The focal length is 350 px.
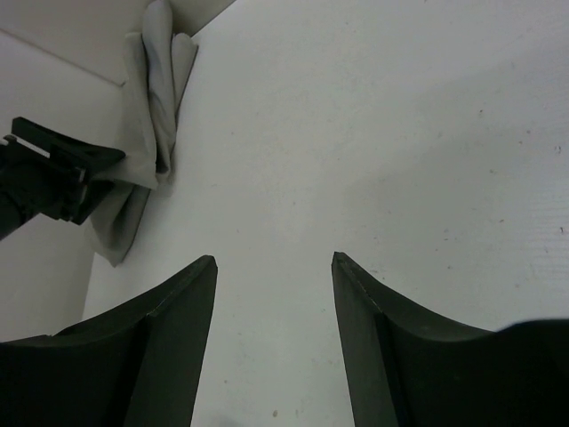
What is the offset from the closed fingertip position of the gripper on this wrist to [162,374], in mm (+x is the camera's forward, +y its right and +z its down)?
(-65, -25, 19)

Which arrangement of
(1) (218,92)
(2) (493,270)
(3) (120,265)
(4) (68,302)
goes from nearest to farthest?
(2) (493,270) < (1) (218,92) < (3) (120,265) < (4) (68,302)

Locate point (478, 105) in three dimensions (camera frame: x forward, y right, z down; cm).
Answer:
(21.5, 11.9, -6.8)

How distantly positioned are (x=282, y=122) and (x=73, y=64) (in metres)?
0.629

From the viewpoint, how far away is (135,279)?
0.522 metres

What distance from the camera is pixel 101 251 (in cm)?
58.3

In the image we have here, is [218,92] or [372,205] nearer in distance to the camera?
[372,205]

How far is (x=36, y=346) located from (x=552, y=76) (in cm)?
24.9

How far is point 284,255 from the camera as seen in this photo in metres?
0.304

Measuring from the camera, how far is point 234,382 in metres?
0.314

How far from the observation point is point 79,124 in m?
0.743

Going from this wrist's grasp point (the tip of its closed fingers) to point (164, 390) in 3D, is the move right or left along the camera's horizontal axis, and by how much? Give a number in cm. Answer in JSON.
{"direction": "left", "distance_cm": 2.5}

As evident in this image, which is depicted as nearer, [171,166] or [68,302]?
[171,166]

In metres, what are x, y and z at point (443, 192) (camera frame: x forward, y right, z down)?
(0.216, 0.097, -0.015)

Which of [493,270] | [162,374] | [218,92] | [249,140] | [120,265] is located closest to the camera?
[162,374]

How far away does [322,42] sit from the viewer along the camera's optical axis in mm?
337

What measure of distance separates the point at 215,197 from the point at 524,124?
308mm

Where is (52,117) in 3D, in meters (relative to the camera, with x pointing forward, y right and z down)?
(0.707, -0.477, -0.200)

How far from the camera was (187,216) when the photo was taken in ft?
1.474

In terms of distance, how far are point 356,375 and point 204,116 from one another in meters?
0.437

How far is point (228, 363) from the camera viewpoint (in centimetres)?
32.4

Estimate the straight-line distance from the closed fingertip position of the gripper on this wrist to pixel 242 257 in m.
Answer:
0.200

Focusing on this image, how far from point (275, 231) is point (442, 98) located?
170 millimetres

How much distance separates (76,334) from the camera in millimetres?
69

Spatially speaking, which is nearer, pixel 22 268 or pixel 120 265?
pixel 120 265

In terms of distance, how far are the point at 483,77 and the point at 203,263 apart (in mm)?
207

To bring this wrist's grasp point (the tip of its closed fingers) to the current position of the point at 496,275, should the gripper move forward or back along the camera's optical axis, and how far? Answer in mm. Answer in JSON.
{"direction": "forward", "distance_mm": 36}
